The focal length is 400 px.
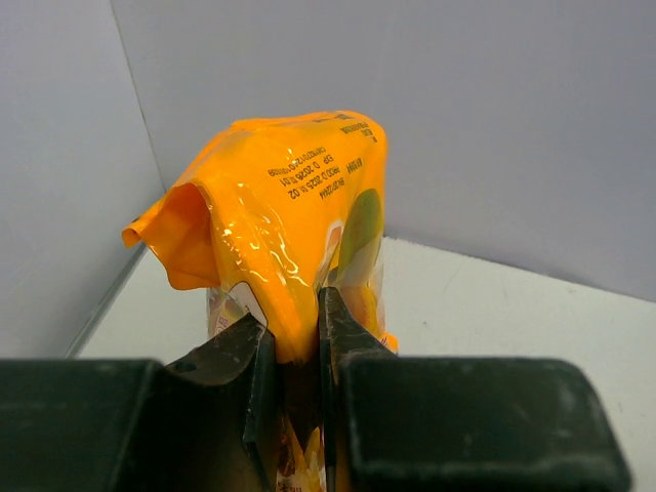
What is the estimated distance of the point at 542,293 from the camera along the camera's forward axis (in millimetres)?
740

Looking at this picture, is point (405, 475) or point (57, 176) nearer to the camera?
point (405, 475)

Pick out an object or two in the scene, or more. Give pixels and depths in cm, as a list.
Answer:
- puffy orange bag [282,215]: 11.5 cm

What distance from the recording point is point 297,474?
116 millimetres

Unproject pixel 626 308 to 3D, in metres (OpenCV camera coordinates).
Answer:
(0.568, 0.108, 0.737)

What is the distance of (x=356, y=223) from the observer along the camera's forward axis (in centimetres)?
16.5

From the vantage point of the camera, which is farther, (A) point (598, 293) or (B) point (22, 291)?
(A) point (598, 293)

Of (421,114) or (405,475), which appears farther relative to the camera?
(421,114)

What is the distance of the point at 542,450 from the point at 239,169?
10.0cm

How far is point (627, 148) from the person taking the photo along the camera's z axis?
552 millimetres

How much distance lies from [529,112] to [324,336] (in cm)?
57.7

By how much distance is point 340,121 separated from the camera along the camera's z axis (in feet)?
0.534

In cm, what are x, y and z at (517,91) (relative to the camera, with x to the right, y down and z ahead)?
(26.3, -21.1, 53.3)

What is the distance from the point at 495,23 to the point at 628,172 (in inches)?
12.00

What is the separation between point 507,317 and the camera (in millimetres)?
702

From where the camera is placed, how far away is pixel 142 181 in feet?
2.420

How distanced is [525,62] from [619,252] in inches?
15.86

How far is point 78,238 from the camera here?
59.7cm
